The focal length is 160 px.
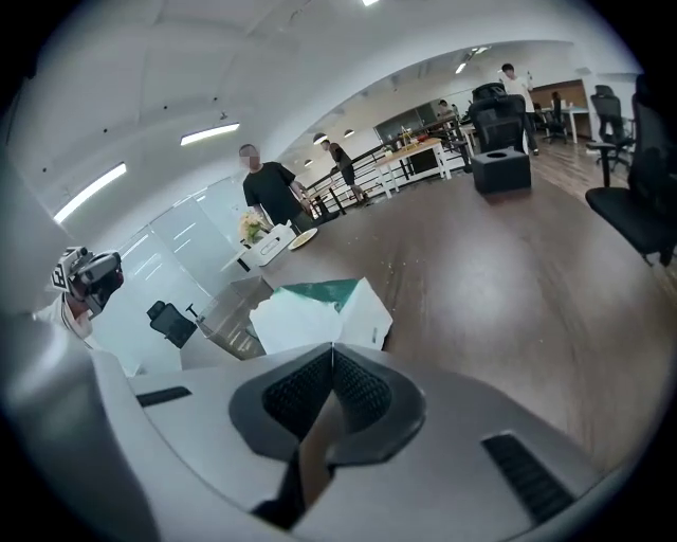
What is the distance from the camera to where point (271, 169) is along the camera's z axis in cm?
145.3

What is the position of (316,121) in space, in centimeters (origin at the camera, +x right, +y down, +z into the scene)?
(-49.8, -318.0, 275.8)

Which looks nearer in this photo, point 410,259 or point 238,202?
point 410,259

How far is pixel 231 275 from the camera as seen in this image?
9.911 feet

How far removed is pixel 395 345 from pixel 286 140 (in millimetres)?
4710

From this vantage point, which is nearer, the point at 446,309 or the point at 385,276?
the point at 446,309

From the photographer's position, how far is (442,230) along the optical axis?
0.244 metres

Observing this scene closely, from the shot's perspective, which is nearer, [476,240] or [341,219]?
[476,240]

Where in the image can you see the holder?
(229, 308)

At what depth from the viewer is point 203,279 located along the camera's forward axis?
2.573 metres

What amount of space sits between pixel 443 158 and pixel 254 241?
231.8 cm

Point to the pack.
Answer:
(324, 310)

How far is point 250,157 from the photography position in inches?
50.28

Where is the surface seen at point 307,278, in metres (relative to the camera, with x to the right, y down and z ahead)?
(-0.079, 0.031, 0.382)

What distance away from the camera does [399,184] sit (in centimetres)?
304.7

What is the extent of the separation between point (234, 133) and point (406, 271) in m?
5.329

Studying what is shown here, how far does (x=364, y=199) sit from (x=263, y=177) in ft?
8.311

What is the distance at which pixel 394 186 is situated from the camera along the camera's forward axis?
10.601 ft

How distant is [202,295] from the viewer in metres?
2.518
